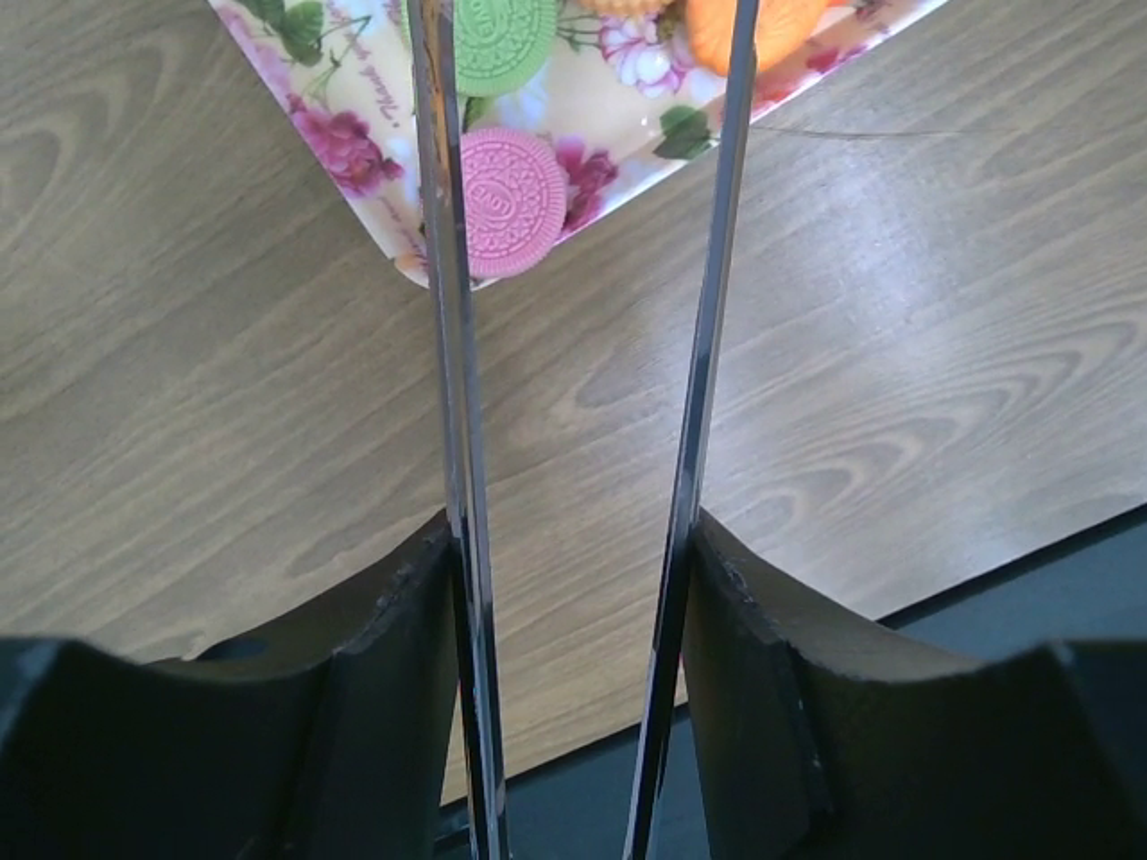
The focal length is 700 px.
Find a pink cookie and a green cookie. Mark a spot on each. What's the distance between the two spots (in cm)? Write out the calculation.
Pink cookie: pixel (511, 174), depth ≈ 20.8 cm
Green cookie: pixel (504, 36), depth ≈ 19.9 cm
Gap in the image plane ≈ 3.7 cm
Depth gap = 20.8 - 19.9 = 0.9 cm
Straight-line distance = sqrt(gap in the image plane^2 + depth gap^2) = sqrt(3.7^2 + 0.9^2) = 3.8 cm
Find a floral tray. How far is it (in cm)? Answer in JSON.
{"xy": [622, 103], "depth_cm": 21.3}
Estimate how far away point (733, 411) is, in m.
0.25
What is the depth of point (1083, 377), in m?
0.25
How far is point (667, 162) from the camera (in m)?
0.21
